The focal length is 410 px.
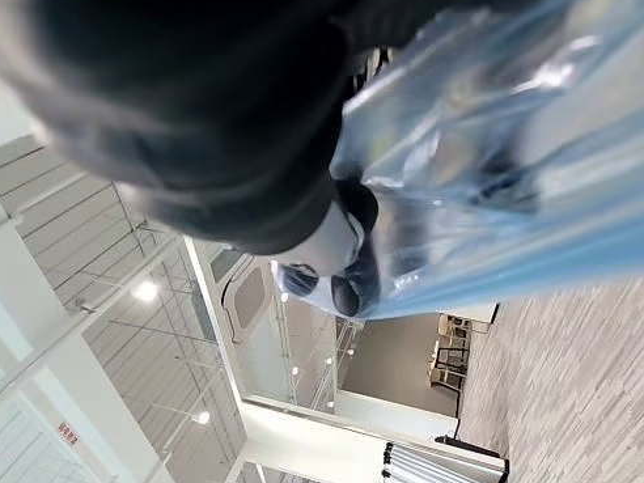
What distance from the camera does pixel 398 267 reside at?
10.9 cm

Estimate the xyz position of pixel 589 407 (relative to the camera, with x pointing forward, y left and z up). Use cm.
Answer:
(172.6, -115.8, -71.8)

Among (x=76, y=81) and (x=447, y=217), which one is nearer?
(x=76, y=81)

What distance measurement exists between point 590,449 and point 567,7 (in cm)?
207.8

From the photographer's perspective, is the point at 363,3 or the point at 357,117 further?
the point at 357,117

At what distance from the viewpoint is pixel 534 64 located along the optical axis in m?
0.083

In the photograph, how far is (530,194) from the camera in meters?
0.088

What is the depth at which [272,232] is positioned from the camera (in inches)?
2.60

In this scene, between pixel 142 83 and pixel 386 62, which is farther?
pixel 386 62

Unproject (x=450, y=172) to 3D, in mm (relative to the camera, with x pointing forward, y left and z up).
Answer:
(98, -31, 17)

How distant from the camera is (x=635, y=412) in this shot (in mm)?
1404

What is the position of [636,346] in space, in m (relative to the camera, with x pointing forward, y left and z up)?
(1.510, -1.187, -0.394)

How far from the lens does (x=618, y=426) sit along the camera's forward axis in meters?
1.480

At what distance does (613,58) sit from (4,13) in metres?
0.094

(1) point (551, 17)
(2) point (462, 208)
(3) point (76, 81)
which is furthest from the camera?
(2) point (462, 208)

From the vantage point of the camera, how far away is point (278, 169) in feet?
0.184

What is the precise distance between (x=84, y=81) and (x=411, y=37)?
43mm

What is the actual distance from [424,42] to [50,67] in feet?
0.236

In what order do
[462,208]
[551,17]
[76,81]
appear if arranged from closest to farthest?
1. [76,81]
2. [551,17]
3. [462,208]

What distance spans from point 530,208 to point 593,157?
0.57 inches

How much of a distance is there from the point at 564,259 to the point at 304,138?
2.52 inches

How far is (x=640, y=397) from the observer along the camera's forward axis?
4.599 feet

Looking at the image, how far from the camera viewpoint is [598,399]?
166.9 centimetres
